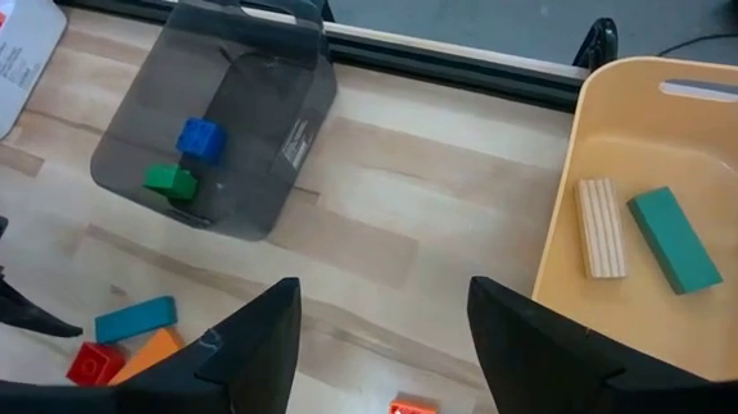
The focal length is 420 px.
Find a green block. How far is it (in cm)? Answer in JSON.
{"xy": [688, 268], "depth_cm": 27.7}
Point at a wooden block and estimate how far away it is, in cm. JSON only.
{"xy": [601, 224], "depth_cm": 29.7}
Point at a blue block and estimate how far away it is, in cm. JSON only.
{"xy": [146, 315], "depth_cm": 36.2}
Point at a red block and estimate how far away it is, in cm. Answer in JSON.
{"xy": [98, 363], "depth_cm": 35.2}
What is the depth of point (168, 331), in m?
0.359
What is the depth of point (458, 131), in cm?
35.7
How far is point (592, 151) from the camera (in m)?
0.324
